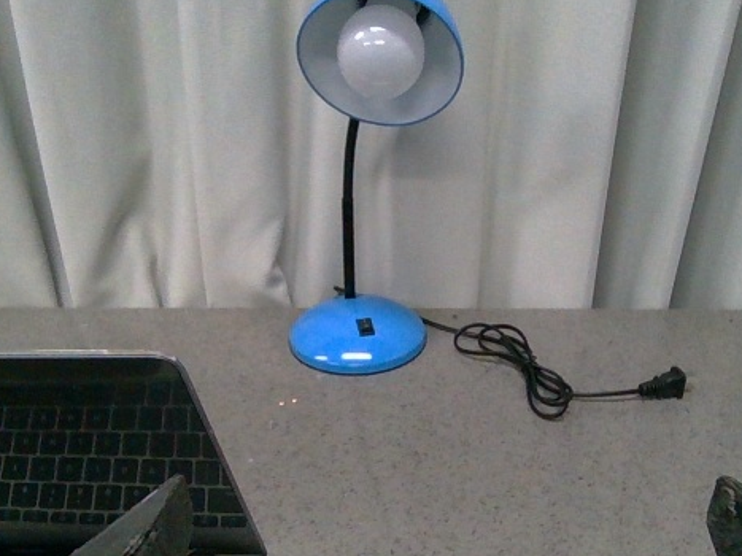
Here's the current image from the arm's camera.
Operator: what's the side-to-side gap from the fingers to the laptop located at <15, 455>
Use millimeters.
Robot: 184 millimeters left
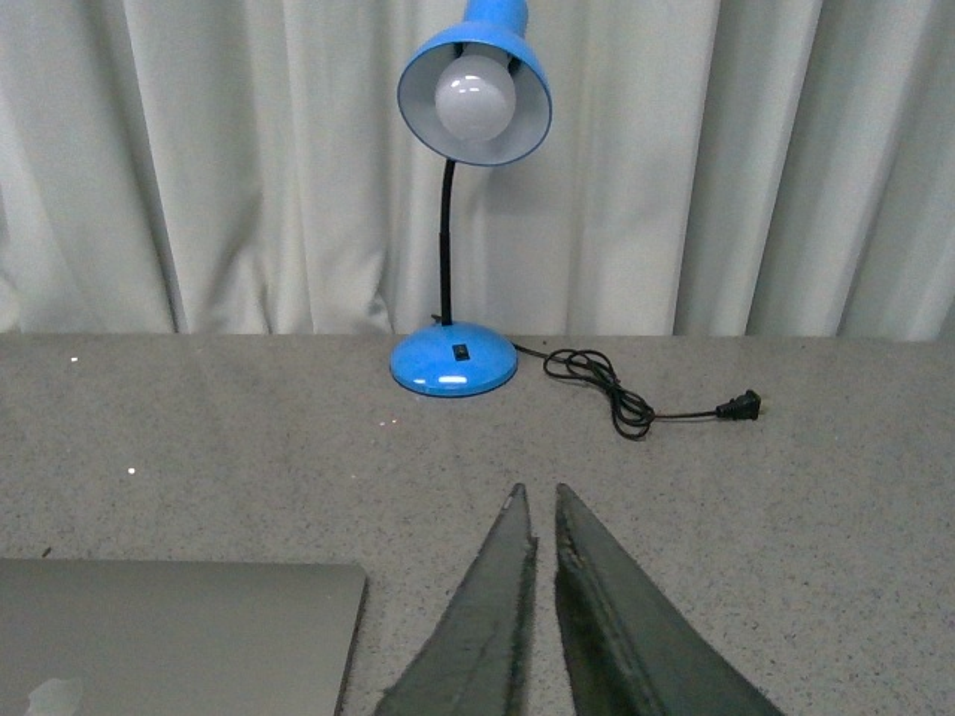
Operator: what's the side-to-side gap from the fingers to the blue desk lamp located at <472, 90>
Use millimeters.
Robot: 13 millimeters left
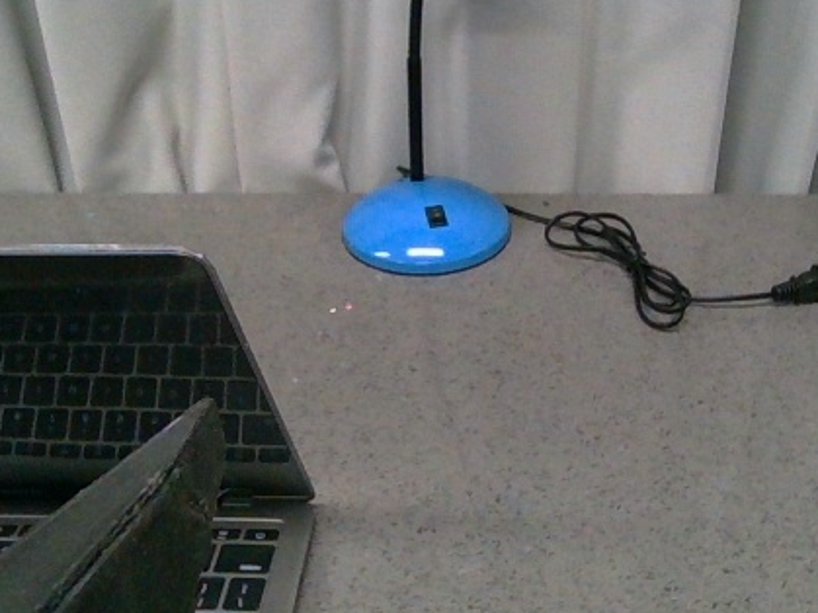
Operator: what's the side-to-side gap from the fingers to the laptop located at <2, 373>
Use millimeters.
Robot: 184 millimeters left
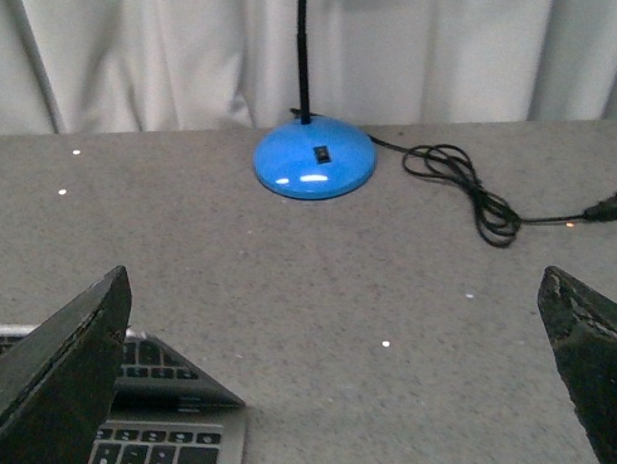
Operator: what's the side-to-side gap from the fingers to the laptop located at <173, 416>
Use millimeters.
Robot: 85 millimeters left
